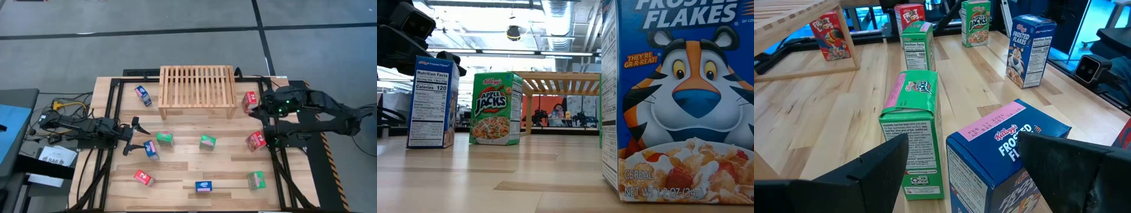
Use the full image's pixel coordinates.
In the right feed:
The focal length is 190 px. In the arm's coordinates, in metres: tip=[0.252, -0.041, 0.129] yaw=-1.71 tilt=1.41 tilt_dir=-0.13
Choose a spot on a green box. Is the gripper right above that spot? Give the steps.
Green box: at (914, 127)
Where the gripper would land: (962, 150)
Error right in the image ≈ -0.034 m
Error up in the image ≈ 0.036 m
Image right, in the arm's axes = (cos(yaw), sin(yaw)) = (cos(-1.71), sin(-1.71)) = (-0.139, -0.990)
Image up, in the arm's axes = (-sin(yaw), cos(yaw)) = (0.990, -0.139)
Move = error right × image right + error up × image up = -0.034 × (-0.139, -0.990) + 0.036 × (0.990, -0.139) = (0.040, 0.029) m
New position = tip + move = (0.252, -0.041) + (0.040, 0.029) = (0.292, -0.012) m
Distance to move = √(0.040² + 0.029²) = 0.049 m
Lined up (within 0.02 m)? 0.049 ≥ 0.02, so no
